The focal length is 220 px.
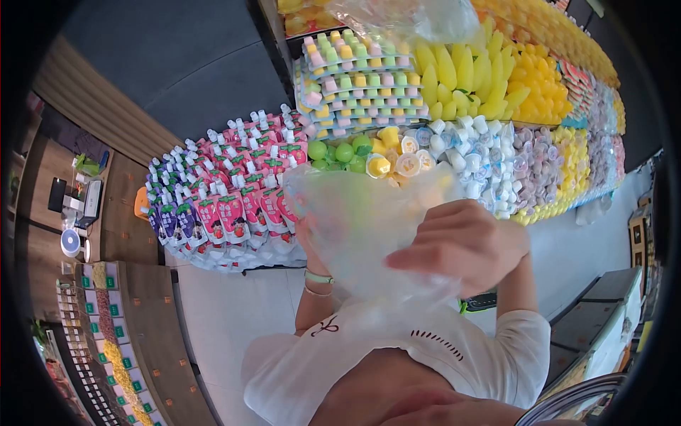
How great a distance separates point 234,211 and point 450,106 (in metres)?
0.560

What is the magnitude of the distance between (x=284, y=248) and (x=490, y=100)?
2.141 feet

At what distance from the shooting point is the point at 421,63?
398 mm

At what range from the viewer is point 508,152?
444mm

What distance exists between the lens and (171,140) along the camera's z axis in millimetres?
438

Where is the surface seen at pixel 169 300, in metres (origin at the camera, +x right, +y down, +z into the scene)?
(-1.409, 0.753, 1.266)

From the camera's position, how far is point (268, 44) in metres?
0.294

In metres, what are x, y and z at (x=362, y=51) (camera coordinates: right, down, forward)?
(0.046, -0.317, 0.350)

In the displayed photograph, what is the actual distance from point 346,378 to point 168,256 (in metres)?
2.157

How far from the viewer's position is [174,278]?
4.737ft

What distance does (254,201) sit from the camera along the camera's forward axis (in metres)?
0.465

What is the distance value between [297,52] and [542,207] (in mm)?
939

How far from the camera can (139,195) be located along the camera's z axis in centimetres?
125.4

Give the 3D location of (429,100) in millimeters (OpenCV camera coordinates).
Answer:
(209, -253, 429)

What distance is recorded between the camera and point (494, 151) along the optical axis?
0.459 m

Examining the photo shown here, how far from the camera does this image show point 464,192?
48.4 centimetres
